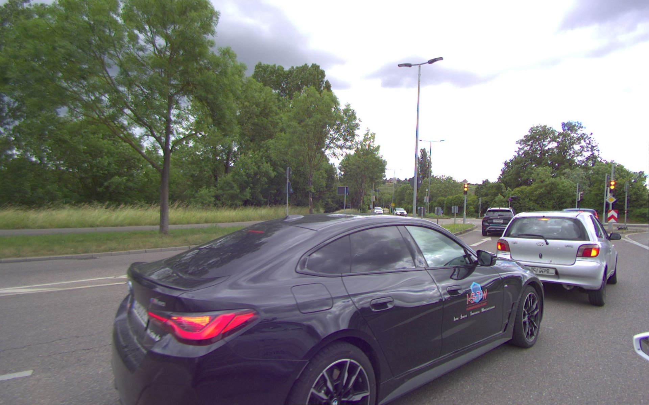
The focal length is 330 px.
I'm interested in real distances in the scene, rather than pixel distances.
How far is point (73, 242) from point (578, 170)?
51196 mm

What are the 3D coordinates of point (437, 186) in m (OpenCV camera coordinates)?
(26.27, -4.25, 78.89)

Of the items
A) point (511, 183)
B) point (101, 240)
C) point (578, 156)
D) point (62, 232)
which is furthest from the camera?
point (511, 183)

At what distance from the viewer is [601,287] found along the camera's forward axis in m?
6.45

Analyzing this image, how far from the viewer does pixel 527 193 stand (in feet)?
145

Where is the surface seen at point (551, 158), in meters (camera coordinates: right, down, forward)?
(34.65, -6.82, 51.29)

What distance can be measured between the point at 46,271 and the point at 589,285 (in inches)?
416

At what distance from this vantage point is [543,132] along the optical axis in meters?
50.9

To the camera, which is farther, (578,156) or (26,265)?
(578,156)

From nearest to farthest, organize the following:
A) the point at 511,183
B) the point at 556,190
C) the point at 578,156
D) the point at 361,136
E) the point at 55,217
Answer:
the point at 55,217
the point at 361,136
the point at 556,190
the point at 578,156
the point at 511,183

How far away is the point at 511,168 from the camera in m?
52.7

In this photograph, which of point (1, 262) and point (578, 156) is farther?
point (578, 156)

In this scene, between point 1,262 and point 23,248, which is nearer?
point 1,262

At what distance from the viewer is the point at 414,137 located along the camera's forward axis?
53.6 ft

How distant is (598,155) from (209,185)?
166 feet

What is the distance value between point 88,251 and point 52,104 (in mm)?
6376

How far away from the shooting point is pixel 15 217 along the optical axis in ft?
50.5

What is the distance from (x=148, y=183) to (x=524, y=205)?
170 ft

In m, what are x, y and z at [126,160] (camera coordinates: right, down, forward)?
(-20.96, -4.46, 34.76)

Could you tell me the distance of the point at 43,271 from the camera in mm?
7336

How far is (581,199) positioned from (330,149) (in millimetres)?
34173

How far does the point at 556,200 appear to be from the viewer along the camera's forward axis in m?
42.2

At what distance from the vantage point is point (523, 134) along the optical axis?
51.2 m
